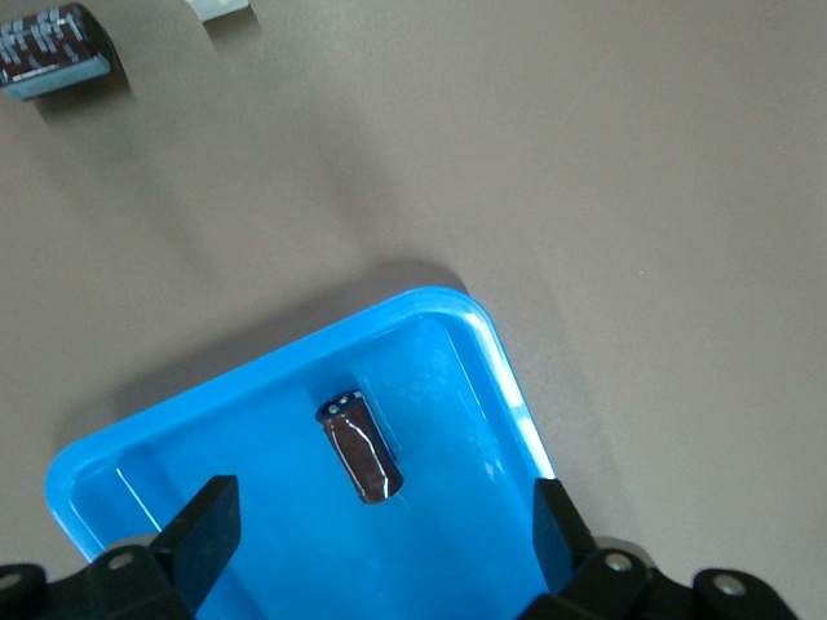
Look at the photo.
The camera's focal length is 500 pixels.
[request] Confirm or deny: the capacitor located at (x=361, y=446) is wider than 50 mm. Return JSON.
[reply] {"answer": false}
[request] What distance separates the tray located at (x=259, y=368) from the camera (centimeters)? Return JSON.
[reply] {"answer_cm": 26.0}
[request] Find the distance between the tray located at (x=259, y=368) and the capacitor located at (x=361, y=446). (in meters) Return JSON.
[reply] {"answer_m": 0.071}
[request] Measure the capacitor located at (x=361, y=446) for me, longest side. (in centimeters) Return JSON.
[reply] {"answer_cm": 6.6}
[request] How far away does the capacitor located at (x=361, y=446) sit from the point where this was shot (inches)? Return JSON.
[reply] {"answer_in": 11.0}
